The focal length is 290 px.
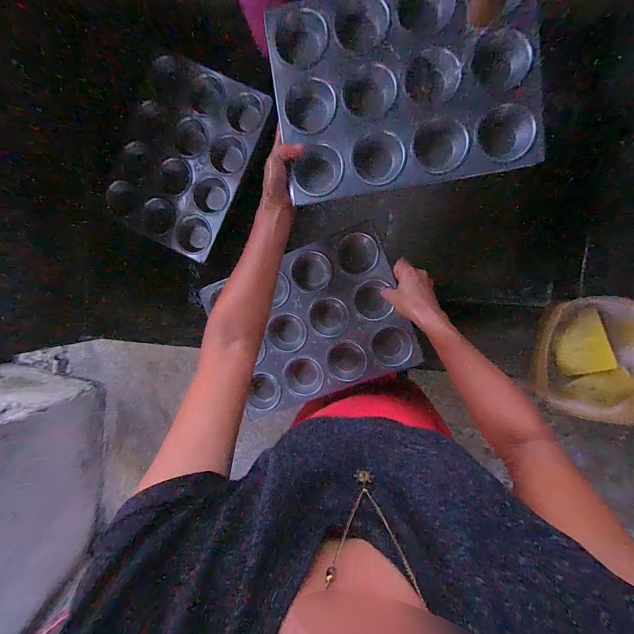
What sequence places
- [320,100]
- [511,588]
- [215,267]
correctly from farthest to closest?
[215,267] → [320,100] → [511,588]

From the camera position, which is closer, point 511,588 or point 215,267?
point 511,588

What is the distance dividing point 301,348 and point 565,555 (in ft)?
1.331

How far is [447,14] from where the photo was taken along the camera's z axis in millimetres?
371

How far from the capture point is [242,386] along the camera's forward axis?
0.336 meters

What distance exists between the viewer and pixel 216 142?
55.9 cm

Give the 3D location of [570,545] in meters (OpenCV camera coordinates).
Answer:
(0.164, 0.148, 0.188)

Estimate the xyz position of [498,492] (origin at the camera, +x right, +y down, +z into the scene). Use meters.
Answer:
(0.141, 0.136, 0.225)

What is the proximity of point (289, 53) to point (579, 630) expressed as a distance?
60.6 cm

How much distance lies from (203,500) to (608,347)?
64.6cm

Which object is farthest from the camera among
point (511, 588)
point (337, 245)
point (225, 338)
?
point (337, 245)

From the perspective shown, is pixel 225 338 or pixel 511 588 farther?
pixel 225 338

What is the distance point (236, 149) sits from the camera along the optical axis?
0.556m

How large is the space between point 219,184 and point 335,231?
0.857ft

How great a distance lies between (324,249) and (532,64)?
0.356 metres

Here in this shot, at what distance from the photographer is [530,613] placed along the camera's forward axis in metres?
0.158

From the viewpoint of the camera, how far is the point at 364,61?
39.1 cm

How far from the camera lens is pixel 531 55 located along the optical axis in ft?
1.194

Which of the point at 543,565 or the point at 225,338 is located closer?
the point at 543,565

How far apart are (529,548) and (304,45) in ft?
1.902

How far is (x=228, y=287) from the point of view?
0.387 m

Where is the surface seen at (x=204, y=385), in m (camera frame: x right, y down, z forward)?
(-0.121, 0.074, 0.313)

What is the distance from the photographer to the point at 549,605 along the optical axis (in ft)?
0.528
